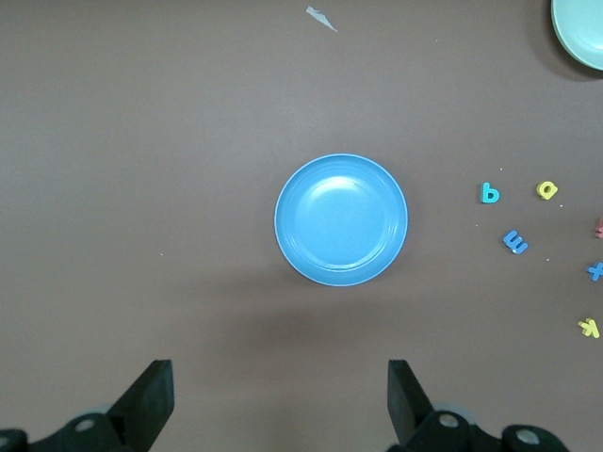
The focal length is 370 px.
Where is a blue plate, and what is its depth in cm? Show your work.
Position in the image: (341, 218)
Opposite edges: (274, 219), (408, 219)
Apparent size = 408 - 274 = 134 px
True size ≈ 19.8 cm
Distance from the camera = focal length × true size / apparent size = 370 × 19.8 / 134 = 54.7 cm
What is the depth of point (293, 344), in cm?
58.8
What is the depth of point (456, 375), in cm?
59.7
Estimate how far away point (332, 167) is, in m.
0.543
